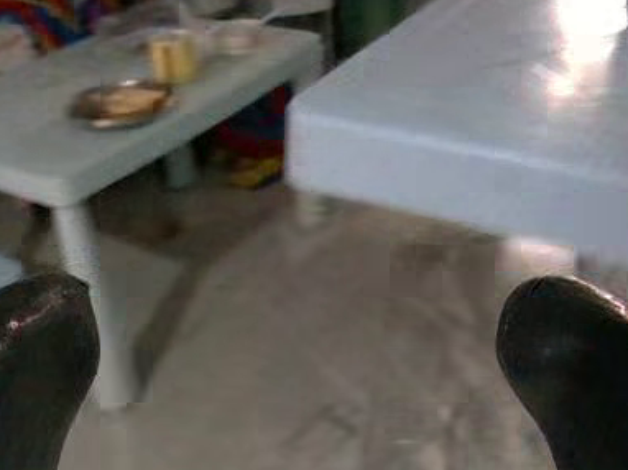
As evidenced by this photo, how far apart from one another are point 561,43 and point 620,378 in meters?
0.421

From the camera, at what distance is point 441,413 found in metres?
1.137

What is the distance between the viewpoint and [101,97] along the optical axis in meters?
1.082

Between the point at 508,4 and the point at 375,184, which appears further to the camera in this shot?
the point at 508,4

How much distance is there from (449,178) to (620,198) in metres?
0.075

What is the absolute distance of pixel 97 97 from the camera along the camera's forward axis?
3.554 ft

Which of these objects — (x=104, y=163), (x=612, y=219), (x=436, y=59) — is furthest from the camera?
(x=104, y=163)

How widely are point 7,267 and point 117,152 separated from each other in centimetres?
27.4

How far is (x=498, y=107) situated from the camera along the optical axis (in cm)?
36.9

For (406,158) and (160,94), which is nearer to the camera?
(406,158)

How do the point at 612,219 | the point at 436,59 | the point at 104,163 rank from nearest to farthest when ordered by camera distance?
1. the point at 612,219
2. the point at 436,59
3. the point at 104,163

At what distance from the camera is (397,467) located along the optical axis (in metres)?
1.044

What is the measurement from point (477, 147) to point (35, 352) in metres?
0.279

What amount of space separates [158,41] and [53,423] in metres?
1.150

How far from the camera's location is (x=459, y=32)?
49.4 centimetres

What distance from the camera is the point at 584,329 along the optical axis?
0.287 feet

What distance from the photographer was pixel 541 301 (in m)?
0.097

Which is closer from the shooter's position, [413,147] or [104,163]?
[413,147]

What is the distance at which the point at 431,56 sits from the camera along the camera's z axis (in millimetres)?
448

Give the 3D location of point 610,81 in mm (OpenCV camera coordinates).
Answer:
(168, -87, 398)

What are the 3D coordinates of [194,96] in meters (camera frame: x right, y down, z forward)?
(-0.202, -0.234, 1.126)

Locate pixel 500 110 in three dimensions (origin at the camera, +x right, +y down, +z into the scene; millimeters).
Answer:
(98, -65, 364)

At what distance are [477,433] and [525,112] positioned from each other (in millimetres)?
850
